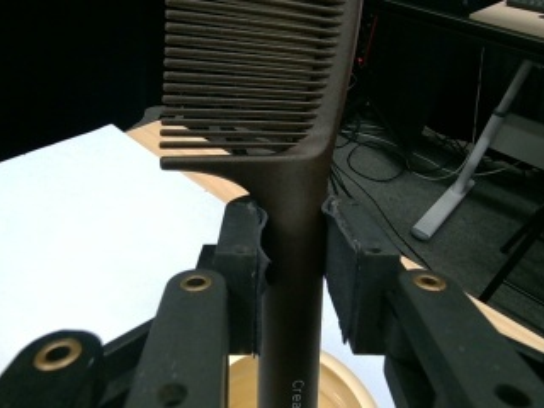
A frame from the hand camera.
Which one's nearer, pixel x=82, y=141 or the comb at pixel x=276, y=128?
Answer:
the comb at pixel x=276, y=128
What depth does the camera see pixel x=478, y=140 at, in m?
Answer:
1.400 metres
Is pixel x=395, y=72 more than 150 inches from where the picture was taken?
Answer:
no
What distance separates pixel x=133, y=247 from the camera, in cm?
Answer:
35.4 centimetres
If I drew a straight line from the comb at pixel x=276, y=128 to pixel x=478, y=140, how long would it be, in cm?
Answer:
153.0 centimetres
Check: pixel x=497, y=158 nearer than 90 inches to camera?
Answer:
yes
